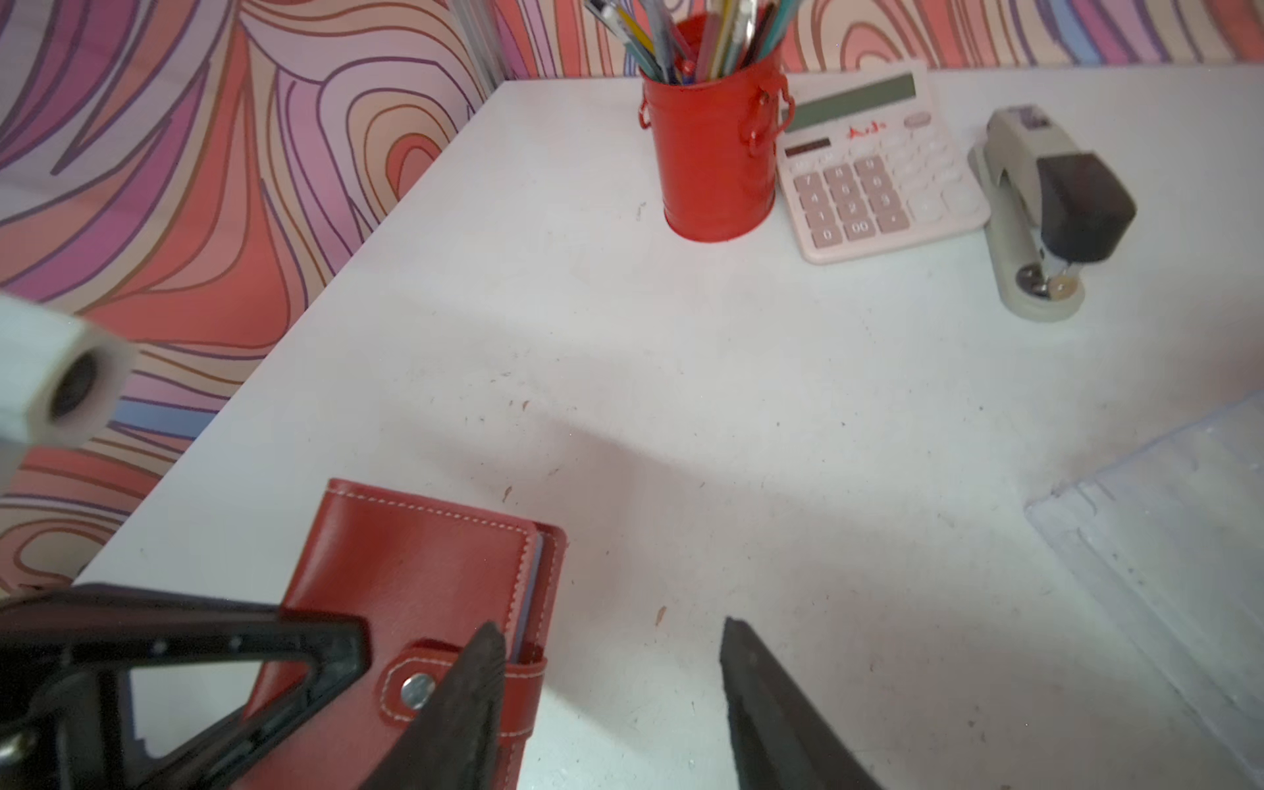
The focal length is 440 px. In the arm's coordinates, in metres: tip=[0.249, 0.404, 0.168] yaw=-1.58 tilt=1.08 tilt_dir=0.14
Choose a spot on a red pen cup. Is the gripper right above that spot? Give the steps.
Red pen cup: at (717, 124)
Going straight down, the gripper lands at: (687, 683)
Error right in the image ≈ 0.063 m
Error up in the image ≈ 0.283 m
Image right, in the arm's axes = (cos(yaw), sin(yaw)) = (cos(-1.58), sin(-1.58)) = (-0.009, -1.000)
Image up, in the arm's axes = (-sin(yaw), cos(yaw)) = (1.000, -0.009)
Move = error right × image right + error up × image up = 0.063 × (-0.009, -1.000) + 0.283 × (1.000, -0.009) = (0.282, -0.066) m
New position = tip + move = (0.249, 0.404) + (0.282, -0.066) = (0.531, 0.338) m
Length of the move = √(0.282² + (-0.066)²) = 0.290 m
Lined up (within 0.02 m)? 0.290 ≥ 0.02, so no
